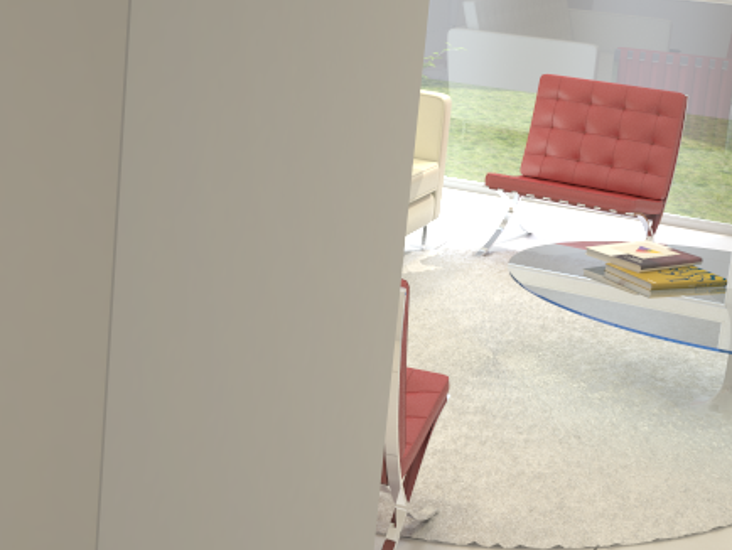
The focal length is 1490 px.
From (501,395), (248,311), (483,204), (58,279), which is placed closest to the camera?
(58,279)

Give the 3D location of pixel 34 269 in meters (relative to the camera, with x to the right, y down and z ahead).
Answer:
(-0.31, 0.00, 1.39)

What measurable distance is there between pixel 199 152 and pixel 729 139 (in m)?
6.76

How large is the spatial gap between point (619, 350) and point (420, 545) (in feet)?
6.67

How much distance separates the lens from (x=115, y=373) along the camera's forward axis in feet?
4.59

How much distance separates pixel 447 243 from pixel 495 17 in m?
1.61

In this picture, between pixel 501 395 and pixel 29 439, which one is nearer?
pixel 29 439

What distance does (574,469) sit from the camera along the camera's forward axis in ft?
15.2

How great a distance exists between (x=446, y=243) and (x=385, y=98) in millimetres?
5292

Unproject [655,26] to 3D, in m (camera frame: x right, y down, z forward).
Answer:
(1.49, -1.30, 7.90)

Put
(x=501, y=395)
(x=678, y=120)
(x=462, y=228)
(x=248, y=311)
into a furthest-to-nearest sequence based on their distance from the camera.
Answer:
(x=462, y=228), (x=678, y=120), (x=501, y=395), (x=248, y=311)

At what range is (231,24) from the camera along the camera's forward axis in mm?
1492

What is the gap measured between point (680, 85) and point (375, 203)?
6222mm

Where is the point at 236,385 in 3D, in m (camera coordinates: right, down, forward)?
(-0.14, 0.12, 1.67)

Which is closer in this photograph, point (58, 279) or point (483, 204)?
point (58, 279)

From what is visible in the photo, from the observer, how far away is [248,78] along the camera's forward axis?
1.55m

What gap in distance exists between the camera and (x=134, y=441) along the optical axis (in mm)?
1463

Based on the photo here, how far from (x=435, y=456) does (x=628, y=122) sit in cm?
299

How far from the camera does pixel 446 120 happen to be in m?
6.85

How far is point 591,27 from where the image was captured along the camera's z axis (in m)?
8.03

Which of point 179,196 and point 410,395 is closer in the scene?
point 179,196

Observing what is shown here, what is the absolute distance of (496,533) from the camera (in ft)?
13.6

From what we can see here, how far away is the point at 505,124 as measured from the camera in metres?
8.31
